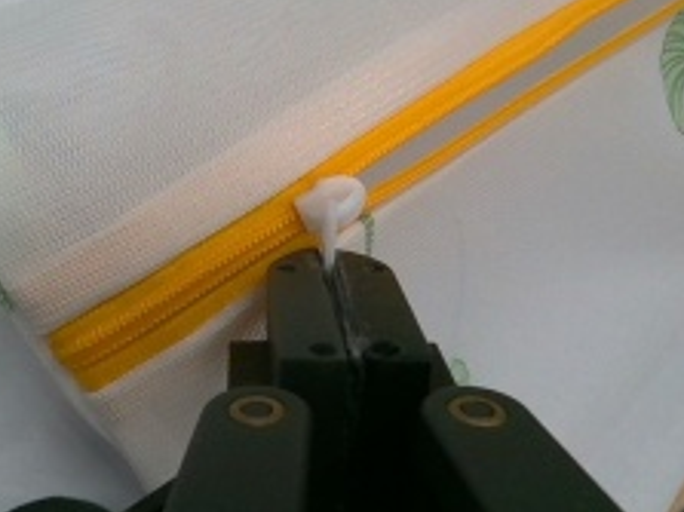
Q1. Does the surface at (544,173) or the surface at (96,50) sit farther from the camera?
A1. The surface at (544,173) is deeper.

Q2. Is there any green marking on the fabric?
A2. Yes, there is.

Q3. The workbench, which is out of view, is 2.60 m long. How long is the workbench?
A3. The workbench is 2.60 m long.

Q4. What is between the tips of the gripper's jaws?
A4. The white zipper pull is between the tips of the jaws.

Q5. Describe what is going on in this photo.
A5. A black two-jawed gripper is holding the white pull of a yellow-orange zipper. The zipper runs diagonally across pale fabric and is partly open toward the upper right. A few green printed marks show on the fabric.

